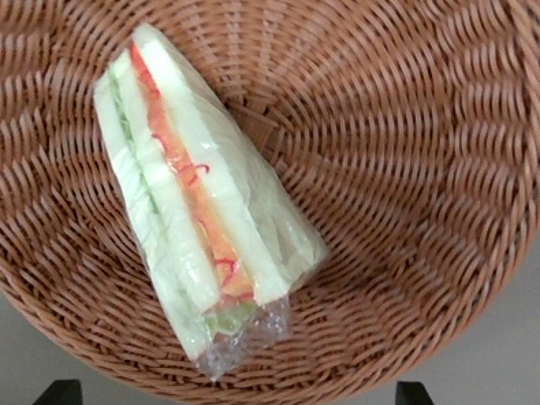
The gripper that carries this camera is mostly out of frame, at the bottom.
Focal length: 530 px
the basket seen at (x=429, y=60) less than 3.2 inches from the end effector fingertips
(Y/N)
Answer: N
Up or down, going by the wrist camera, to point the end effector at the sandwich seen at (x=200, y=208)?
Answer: up
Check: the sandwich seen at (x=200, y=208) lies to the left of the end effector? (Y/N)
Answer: Y
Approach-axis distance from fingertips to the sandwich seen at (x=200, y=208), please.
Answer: around 2.1 inches
